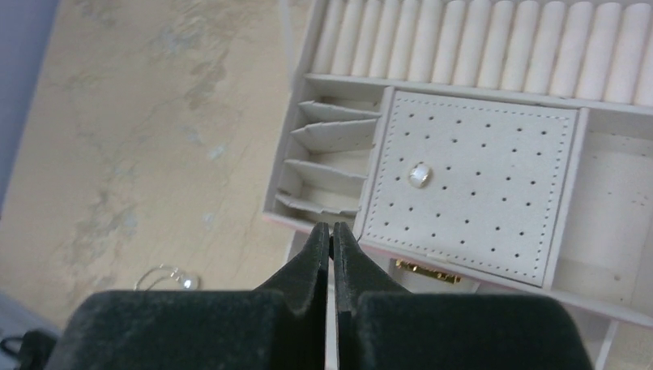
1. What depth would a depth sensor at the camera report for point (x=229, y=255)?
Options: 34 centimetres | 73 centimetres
34 centimetres
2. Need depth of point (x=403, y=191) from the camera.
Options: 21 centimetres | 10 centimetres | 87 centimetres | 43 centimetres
21 centimetres
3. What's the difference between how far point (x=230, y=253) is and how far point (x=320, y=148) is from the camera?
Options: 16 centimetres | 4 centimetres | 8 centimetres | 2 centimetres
8 centimetres
